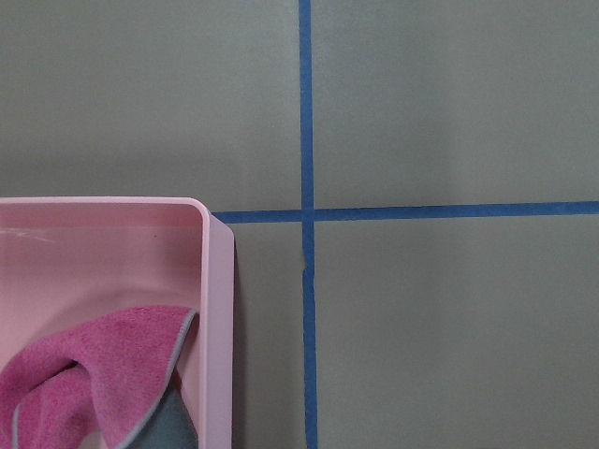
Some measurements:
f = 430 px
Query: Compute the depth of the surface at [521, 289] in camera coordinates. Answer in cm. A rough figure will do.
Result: 35 centimetres.
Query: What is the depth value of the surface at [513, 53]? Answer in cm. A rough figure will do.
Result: 37 centimetres.
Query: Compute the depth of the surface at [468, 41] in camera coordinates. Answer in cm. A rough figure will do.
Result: 37 centimetres.
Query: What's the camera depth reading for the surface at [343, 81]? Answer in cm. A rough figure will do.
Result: 37 centimetres.
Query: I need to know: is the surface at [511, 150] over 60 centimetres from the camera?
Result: No.
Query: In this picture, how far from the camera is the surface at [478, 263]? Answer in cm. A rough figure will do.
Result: 35 centimetres.
